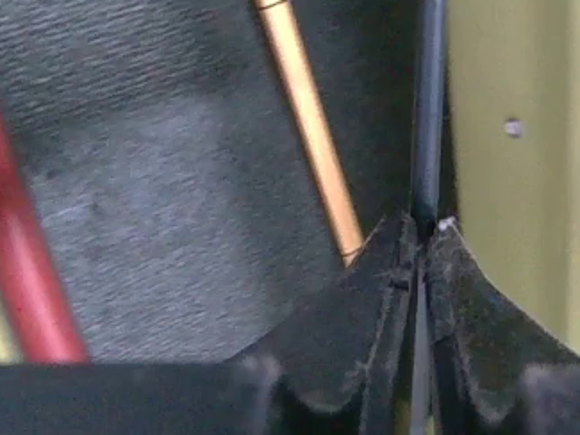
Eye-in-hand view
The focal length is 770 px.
<question>Pick the nearer of pixel [513, 36] and pixel [40, 403].</question>
<answer>Of pixel [513, 36] and pixel [40, 403], the one in front from the camera's view is pixel [40, 403].</answer>
<question>How far is pixel [93, 257] from where the picture was taken (m)?</question>
<answer>Pixel [93, 257] is at a depth of 0.195 m.</answer>
<question>quick check: pixel [243, 261] or pixel [416, 279] closer to cam?</question>
<answer>From the camera's viewpoint, the closer of pixel [243, 261] and pixel [416, 279] is pixel [416, 279].</answer>
<question>Depth estimate for pixel [545, 196], please. (Unit: m)</question>
<answer>Measured from the camera, pixel [545, 196] is 0.187 m away.</answer>
<question>Please give distance of pixel [93, 257] from pixel [489, 225]. (Unit: m)</question>
<answer>The Euclidean distance from pixel [93, 257] to pixel [489, 225] measures 0.108 m.</answer>
<question>Does pixel [489, 225] lie beyond 0.4 m of the camera? Return a boolean.</question>
<answer>False</answer>
